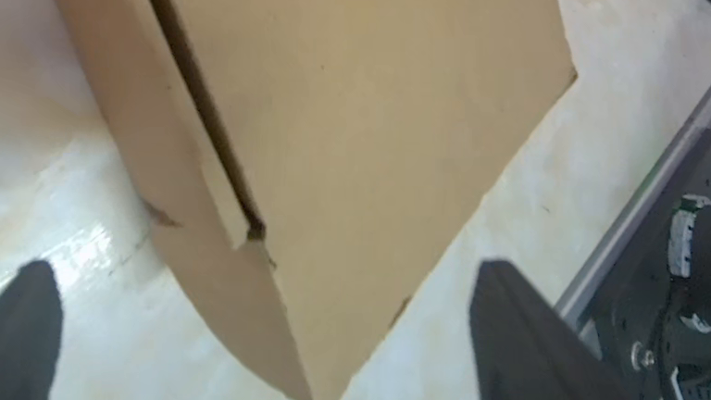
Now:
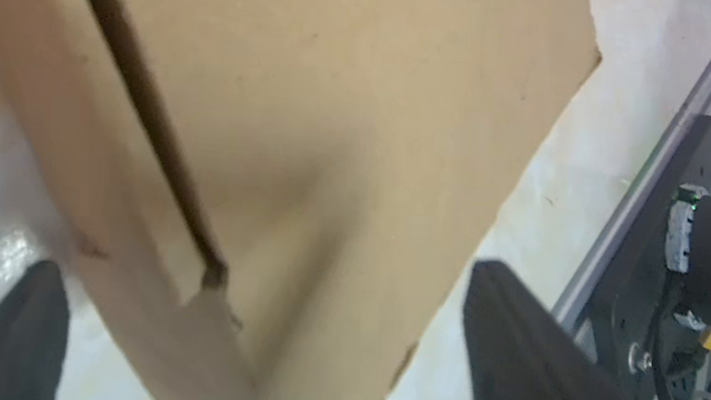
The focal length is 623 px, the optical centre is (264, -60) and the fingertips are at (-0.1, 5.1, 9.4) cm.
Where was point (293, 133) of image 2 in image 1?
[310, 135]
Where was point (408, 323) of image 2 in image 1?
[403, 279]
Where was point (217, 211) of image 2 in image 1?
[257, 185]
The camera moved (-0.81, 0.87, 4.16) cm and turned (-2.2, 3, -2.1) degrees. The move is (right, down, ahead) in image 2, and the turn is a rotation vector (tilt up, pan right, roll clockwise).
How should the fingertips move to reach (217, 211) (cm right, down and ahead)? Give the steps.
Match in image 1: (257, 185)
Lens distortion: small, but non-square pixels can throw off triangulation
Depth ≈ 9.3 cm
Right of the camera ≈ -0.7 cm
Down from the camera ≈ 3.8 cm
From the fingertips = (right, down, depth) - fingertips = (-0.7, 3.8, 9.3) - (-0.1, 5.1, 9.4) = (-0.6, -1.3, -0.1) cm
Between the fingers? maybe
